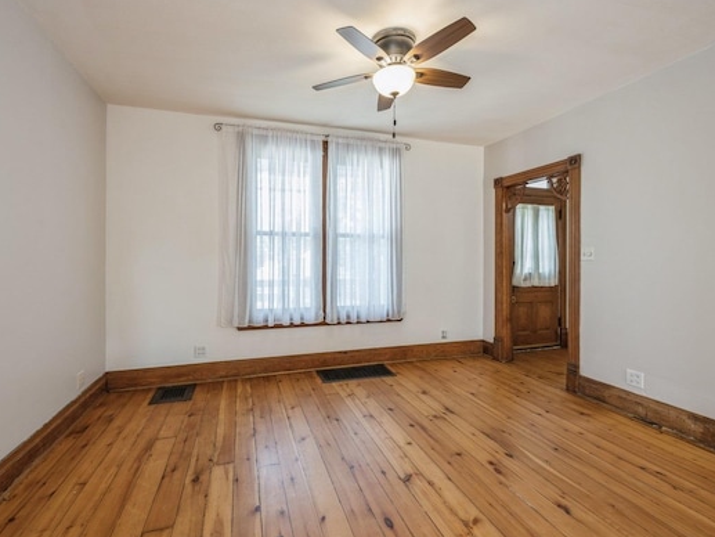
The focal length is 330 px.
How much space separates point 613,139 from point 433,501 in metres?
3.22

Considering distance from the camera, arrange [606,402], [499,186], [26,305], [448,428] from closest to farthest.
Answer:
[26,305] → [448,428] → [606,402] → [499,186]

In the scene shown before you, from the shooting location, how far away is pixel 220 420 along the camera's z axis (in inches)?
101

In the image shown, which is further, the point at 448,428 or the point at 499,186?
the point at 499,186

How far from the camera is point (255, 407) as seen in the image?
2796 millimetres

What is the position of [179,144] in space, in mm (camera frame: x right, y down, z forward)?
(-1817, -1250, 3260)

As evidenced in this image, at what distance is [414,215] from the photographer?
4.20m

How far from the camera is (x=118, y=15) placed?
192cm

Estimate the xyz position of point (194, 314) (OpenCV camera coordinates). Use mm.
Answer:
(-1700, 483, 3339)

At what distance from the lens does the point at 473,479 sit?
1925 mm

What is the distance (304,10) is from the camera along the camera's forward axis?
192cm

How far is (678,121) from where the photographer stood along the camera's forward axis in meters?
2.59

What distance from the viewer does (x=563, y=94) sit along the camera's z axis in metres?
3.07

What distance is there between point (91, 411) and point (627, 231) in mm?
4717

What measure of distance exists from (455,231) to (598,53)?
2.27 metres

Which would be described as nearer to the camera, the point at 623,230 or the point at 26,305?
the point at 26,305

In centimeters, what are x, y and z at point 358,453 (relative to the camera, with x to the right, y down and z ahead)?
(0, 121, 216)

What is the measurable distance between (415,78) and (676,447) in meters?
3.09

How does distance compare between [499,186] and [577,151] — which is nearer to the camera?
[577,151]

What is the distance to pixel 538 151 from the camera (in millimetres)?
3724

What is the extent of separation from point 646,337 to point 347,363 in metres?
2.73

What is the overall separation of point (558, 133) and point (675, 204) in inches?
51.6

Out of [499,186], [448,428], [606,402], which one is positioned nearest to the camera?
[448,428]
